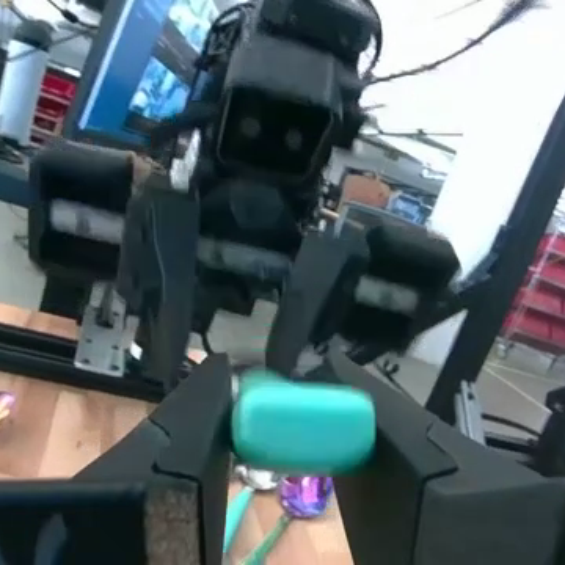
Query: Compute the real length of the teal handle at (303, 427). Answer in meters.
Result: That's around 0.021 meters.
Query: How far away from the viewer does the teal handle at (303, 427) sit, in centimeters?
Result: Depth: 7.4 centimeters.
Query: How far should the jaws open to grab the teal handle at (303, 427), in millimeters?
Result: I'd say 13 millimeters.
